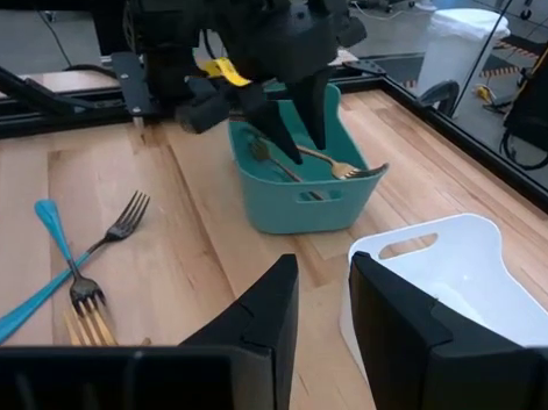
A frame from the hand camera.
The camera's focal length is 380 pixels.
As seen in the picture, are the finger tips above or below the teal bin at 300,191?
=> Below
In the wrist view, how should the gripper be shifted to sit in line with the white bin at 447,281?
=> 13.4cm to the right; 13.6cm down
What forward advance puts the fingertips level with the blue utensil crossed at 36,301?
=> ~15.6cm
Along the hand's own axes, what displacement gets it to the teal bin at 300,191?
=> 0.2cm to the left; 5.3cm down; 22.0cm forward
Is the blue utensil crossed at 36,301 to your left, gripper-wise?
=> Yes
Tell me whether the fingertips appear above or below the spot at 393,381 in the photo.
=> Above
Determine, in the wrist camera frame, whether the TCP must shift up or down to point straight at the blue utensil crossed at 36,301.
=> Down
